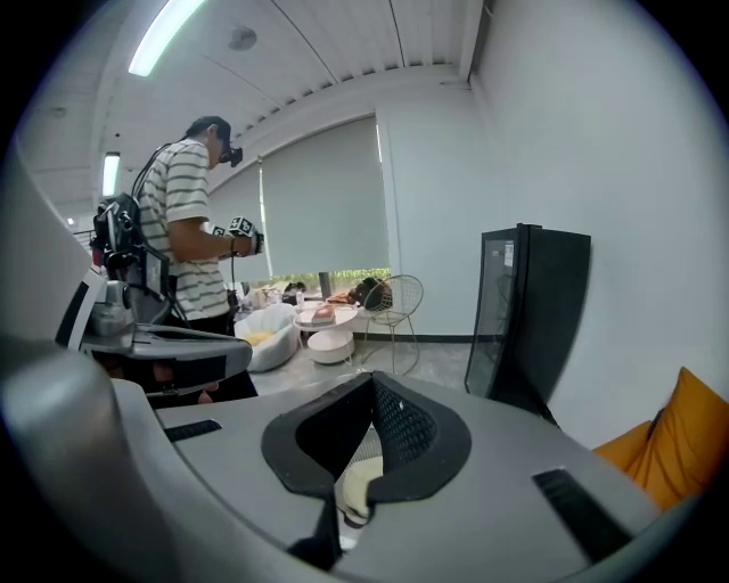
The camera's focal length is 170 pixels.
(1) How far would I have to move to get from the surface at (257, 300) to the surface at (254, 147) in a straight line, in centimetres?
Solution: 214.0 centimetres
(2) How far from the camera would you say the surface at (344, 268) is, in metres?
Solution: 1.900 metres
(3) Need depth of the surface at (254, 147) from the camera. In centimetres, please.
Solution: 168.1 centimetres
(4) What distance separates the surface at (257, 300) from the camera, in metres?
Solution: 2.080 metres
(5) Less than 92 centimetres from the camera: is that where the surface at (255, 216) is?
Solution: no
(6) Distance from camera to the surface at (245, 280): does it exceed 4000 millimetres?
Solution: no
